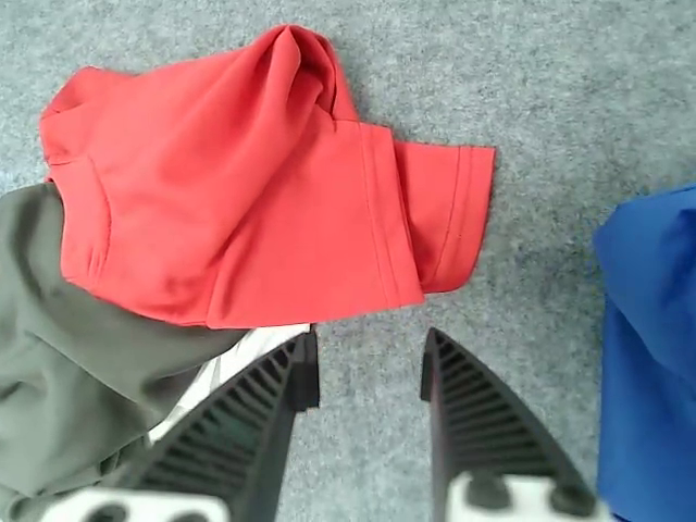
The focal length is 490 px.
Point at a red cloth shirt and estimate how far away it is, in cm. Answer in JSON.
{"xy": [233, 198], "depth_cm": 22.3}
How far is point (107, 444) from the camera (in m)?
0.228
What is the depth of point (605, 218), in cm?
24.1
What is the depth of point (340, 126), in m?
0.260
